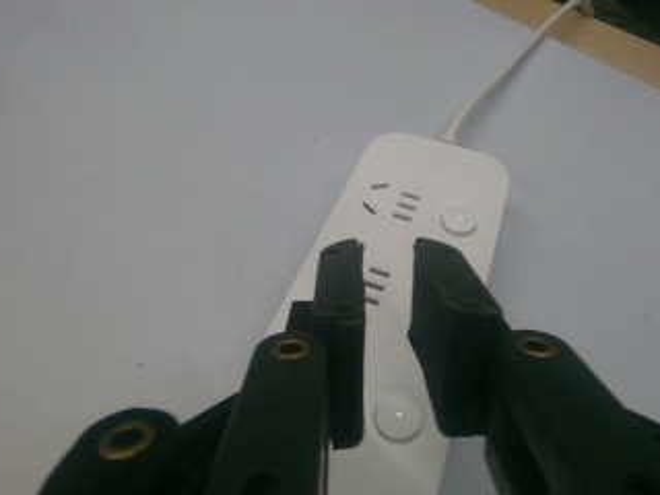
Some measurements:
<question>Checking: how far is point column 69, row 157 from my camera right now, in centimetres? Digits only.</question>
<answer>24.9</answer>
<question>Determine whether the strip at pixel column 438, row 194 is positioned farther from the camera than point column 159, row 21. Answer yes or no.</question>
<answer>No.</answer>
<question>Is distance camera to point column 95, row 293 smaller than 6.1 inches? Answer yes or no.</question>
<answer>No.</answer>
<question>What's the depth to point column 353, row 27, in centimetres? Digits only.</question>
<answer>33.6</answer>
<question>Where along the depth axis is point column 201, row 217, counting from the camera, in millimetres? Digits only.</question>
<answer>223</answer>
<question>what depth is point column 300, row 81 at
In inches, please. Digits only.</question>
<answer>11.5</answer>
